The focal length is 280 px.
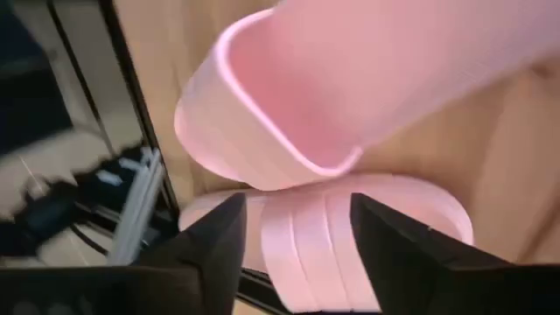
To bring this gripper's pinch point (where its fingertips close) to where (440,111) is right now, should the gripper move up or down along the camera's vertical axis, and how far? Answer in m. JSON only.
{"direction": "up", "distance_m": 0.048}

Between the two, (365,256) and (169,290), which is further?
(365,256)

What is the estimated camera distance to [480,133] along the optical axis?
6.89 inches

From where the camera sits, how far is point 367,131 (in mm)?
192

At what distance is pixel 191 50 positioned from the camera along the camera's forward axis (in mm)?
247

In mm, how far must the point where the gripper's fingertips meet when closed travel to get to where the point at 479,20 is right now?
119

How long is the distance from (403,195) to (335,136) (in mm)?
62

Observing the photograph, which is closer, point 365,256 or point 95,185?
point 365,256

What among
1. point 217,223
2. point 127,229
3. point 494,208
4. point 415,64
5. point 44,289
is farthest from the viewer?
point 127,229

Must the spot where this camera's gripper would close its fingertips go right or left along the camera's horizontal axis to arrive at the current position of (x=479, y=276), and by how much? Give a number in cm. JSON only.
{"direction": "right", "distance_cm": 2.4}

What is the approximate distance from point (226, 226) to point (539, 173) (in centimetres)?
19.9

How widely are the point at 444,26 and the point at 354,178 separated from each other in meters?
0.113

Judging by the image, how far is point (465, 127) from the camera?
178 mm

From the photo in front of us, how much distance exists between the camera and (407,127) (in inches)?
7.53

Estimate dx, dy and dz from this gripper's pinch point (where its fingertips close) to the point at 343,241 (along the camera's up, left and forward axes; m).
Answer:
(-0.038, -0.034, 0.086)

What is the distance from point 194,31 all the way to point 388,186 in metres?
0.196

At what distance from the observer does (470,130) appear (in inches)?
6.98

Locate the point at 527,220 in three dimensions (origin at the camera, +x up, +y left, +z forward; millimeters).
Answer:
(-43, -168, 191)

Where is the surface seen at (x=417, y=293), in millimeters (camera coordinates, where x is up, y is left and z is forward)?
(-32, -32, 66)

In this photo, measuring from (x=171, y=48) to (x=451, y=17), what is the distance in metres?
0.218

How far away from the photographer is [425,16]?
0.142 meters

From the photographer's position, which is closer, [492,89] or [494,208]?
[492,89]

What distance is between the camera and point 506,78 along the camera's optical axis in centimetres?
15.3

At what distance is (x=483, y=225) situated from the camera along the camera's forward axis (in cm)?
20.8

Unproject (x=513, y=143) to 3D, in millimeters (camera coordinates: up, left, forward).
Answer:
(9, -140, 169)

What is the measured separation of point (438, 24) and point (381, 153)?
0.319 feet

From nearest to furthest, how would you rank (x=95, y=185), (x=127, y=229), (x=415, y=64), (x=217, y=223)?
(x=217, y=223) < (x=415, y=64) < (x=127, y=229) < (x=95, y=185)
